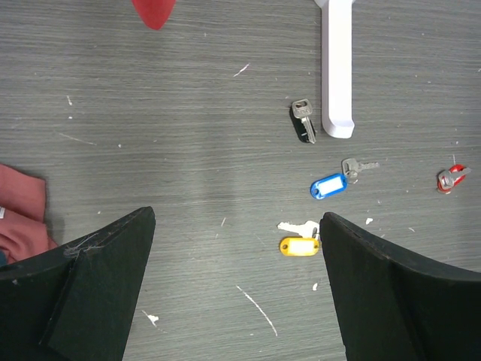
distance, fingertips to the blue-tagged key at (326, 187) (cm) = 23
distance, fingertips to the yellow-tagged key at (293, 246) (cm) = 21
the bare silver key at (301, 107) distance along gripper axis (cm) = 21
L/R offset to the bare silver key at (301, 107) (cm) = 7 right
